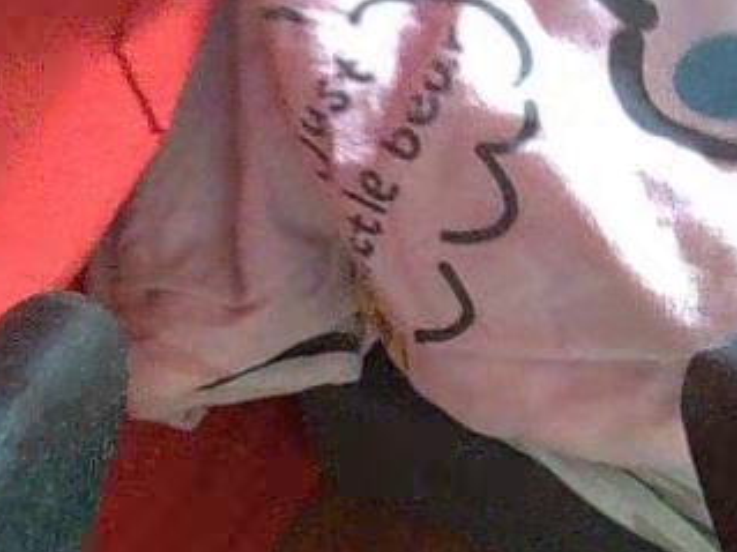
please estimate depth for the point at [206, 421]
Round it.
20 inches
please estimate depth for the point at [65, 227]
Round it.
10 inches
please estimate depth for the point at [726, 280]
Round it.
10 inches
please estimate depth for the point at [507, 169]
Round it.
11 inches
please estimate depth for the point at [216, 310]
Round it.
15 inches
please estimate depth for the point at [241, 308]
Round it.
15 inches
